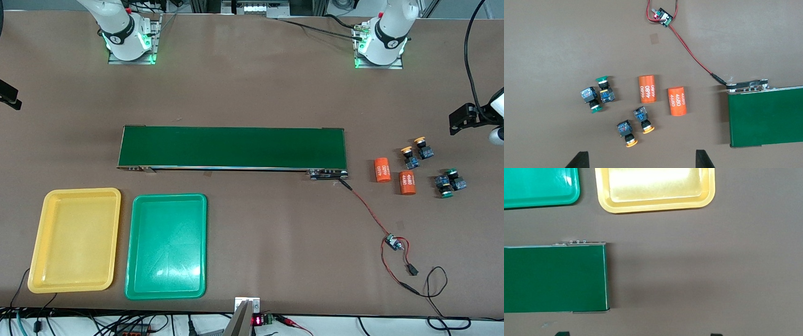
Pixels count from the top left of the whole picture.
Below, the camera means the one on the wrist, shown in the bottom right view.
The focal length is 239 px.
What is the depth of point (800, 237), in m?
0.585
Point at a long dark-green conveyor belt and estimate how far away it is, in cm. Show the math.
Location: (530, 279)
Opposite edges: (533, 246), (534, 311)
Apparent size = sqrt((534 - 533)^2 + (311 - 246)^2) = 65 px
True size: about 14.8 cm
Depth = focal length * true size / apparent size = 239 * 14.8 / 65 = 54.4 cm
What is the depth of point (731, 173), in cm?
55.5
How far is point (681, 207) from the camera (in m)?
0.546
